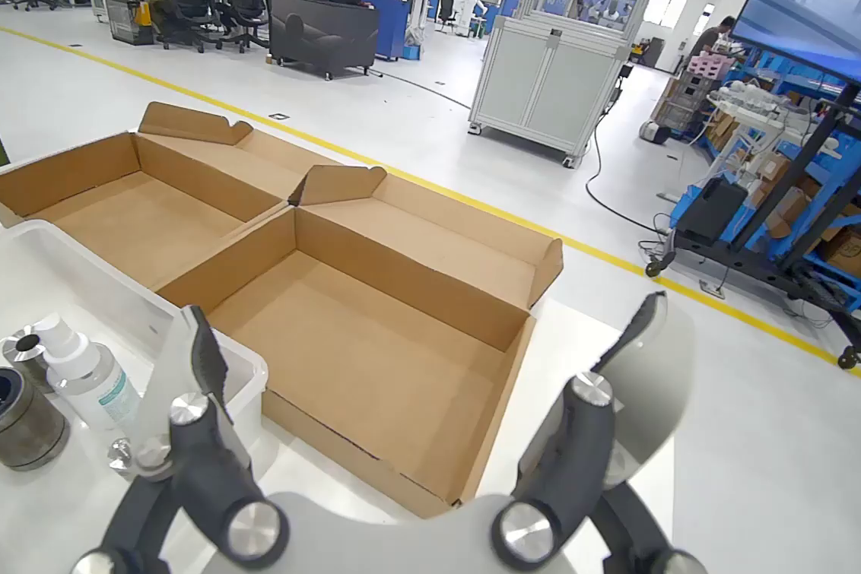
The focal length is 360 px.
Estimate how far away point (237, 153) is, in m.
0.658
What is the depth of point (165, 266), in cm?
44.0
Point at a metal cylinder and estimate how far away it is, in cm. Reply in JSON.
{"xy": [11, 420], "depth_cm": 23.5}
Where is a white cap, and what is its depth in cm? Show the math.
Position in the image: (72, 356)
Opposite edges: (38, 322), (89, 372)
Size in the image = sqrt((89 - 38)^2 + (372 - 322)^2) = 71 px
Actual size ≈ 4.4 cm
Depth = focal length * actual size / size in the image = 360 * 4.4 / 71 = 22.3 cm
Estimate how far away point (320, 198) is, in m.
0.495
